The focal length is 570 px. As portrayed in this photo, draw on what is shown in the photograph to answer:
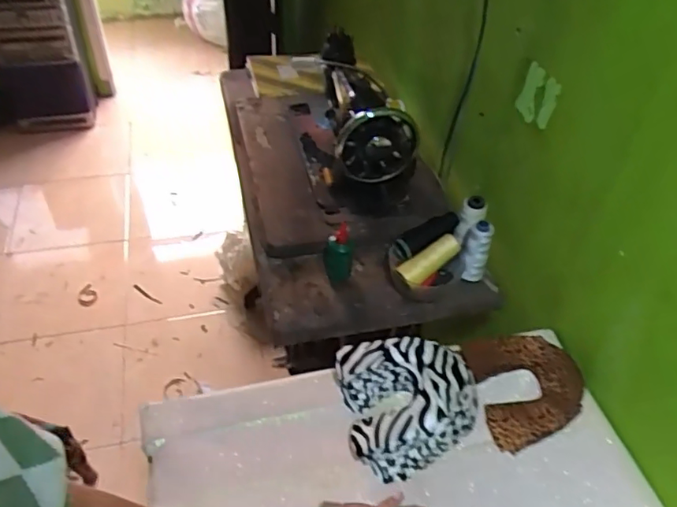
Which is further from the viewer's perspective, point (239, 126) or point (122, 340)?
point (122, 340)

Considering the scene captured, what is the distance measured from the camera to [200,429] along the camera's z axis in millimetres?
738

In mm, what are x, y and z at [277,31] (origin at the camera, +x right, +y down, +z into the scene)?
(-293, -1074, 2759)

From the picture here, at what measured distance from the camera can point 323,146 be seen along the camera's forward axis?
1.19m

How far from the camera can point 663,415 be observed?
2.309 ft

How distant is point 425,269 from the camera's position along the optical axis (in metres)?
0.92

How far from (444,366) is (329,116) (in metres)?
0.67

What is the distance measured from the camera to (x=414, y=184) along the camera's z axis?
1113mm

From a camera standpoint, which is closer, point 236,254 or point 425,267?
point 425,267

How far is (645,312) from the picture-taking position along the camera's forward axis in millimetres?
721

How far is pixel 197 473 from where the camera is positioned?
71.4 cm

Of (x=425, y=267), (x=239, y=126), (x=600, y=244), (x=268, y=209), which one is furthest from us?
(x=239, y=126)

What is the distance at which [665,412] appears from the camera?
700 millimetres

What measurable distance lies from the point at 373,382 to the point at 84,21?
86.46 inches

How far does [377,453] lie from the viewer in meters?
0.71

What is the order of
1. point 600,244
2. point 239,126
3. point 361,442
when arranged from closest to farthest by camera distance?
point 361,442
point 600,244
point 239,126

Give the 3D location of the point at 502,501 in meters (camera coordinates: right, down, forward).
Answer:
(0.202, 0.306, 0.704)

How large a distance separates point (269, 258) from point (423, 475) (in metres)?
0.43

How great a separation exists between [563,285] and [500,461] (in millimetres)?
318

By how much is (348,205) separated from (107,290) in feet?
3.48

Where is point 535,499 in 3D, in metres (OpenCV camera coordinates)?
(0.244, 0.305, 0.707)

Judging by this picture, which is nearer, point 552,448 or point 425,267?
point 552,448

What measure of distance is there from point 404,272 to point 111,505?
0.56m
